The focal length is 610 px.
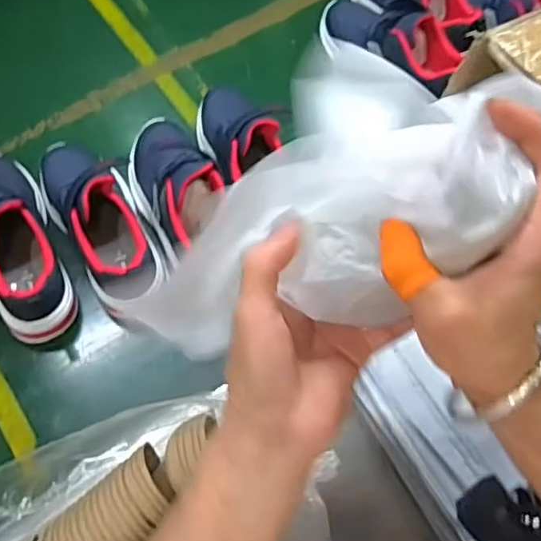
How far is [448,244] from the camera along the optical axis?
0.973ft

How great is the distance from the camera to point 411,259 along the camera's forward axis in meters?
0.300

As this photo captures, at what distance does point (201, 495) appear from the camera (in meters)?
0.313

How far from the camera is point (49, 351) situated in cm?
62.7

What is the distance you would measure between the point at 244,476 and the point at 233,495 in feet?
0.034

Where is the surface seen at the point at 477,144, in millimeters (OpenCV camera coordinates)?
(93, -59, 287)

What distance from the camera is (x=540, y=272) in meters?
0.292

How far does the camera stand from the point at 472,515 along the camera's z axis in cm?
36.3

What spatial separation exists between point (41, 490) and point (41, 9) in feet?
2.224

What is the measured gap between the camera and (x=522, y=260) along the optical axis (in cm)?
29.0

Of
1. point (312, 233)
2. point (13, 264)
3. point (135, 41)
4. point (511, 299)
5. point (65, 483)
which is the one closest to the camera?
point (511, 299)

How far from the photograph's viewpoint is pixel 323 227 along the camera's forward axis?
12.68 inches

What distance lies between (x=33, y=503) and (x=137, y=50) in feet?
1.807

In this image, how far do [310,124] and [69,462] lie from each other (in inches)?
13.69

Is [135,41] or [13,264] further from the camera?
[135,41]

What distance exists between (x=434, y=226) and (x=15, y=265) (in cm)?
48.1

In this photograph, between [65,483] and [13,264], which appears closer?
[65,483]

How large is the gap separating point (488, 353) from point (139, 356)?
420mm

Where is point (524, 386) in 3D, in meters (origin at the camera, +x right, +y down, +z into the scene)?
(0.121, 0.054, 0.319)

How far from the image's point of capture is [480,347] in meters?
0.301

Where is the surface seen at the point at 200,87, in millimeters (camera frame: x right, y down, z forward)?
(-93, -242, 777)

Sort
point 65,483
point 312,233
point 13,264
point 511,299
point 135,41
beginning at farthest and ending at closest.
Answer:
point 135,41, point 13,264, point 65,483, point 312,233, point 511,299
